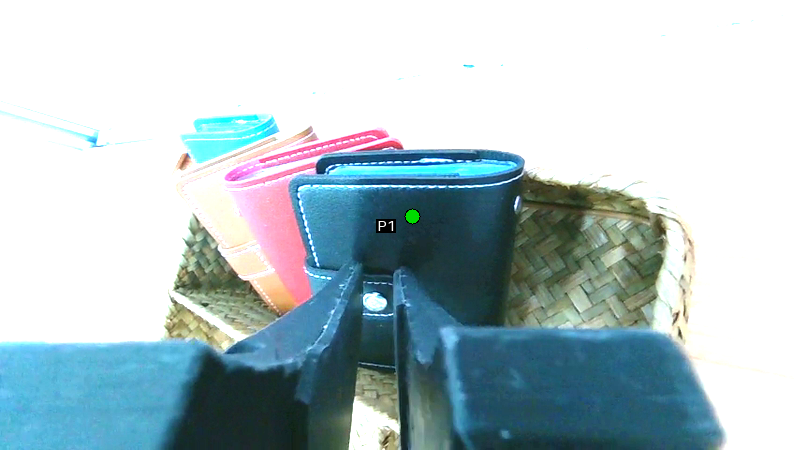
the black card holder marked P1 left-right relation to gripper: right
